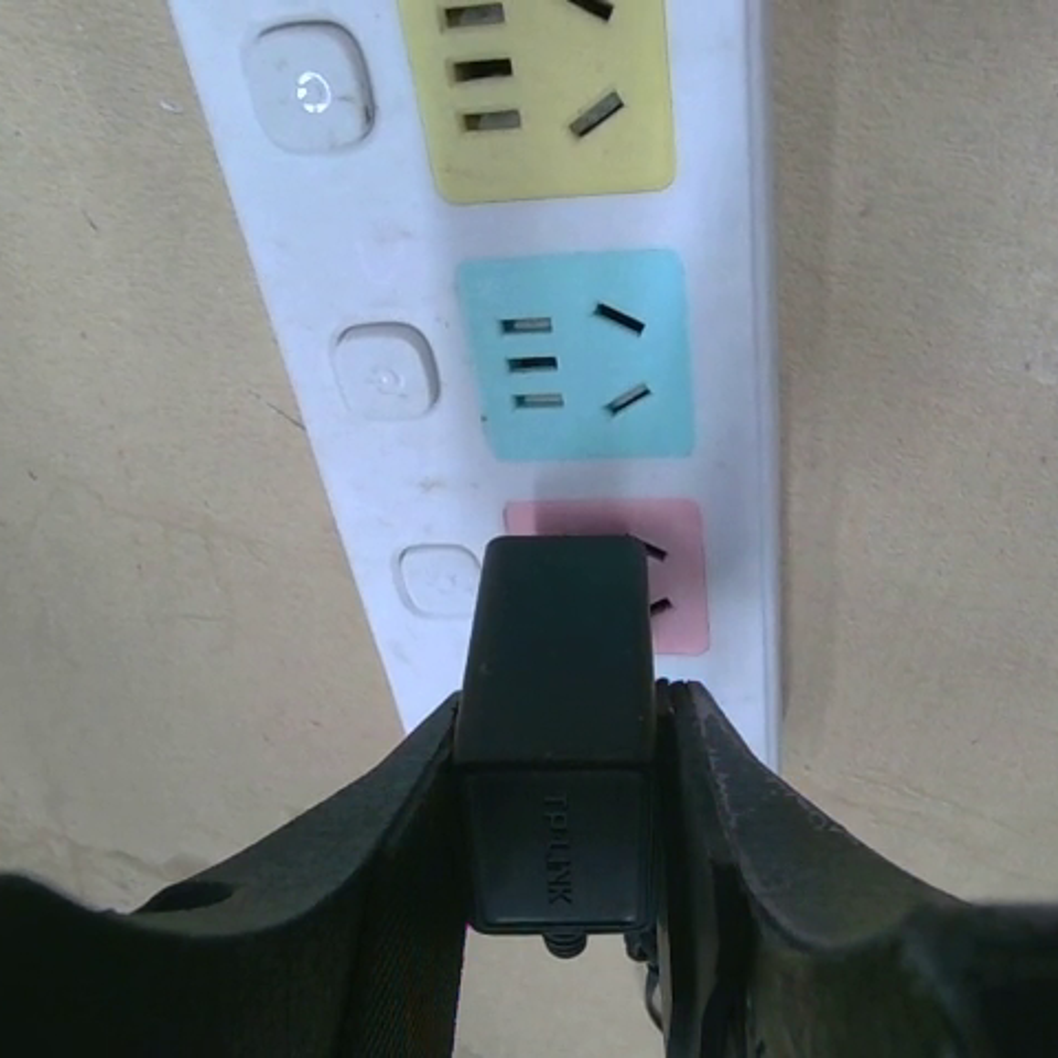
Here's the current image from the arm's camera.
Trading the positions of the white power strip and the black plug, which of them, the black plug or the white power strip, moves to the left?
The black plug

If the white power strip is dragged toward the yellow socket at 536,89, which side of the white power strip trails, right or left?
Left

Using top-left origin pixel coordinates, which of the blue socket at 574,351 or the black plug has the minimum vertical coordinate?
The blue socket

